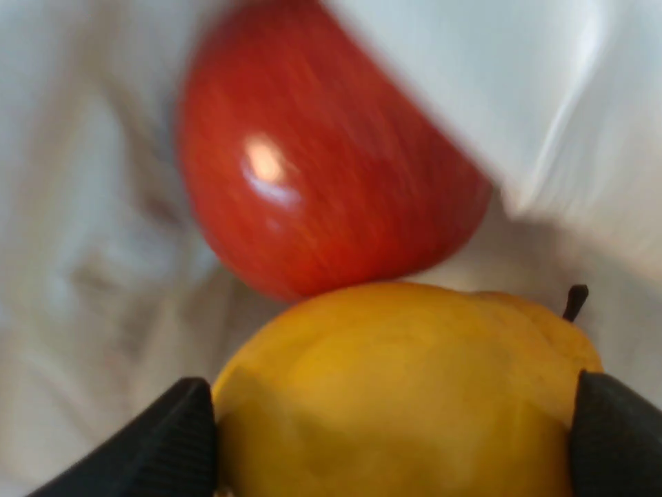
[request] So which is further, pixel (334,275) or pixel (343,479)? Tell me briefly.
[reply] pixel (334,275)
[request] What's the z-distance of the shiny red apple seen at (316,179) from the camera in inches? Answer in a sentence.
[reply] It's about 5.3 inches away.
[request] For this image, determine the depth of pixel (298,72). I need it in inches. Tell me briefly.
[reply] Depth: 5.3 inches.
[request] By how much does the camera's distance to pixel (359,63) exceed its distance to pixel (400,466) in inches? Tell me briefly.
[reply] 1.4 inches farther.
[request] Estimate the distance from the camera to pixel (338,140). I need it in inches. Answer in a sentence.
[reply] That's 5.2 inches.
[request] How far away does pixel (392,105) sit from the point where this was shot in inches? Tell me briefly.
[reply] Roughly 5.2 inches from the viewpoint.
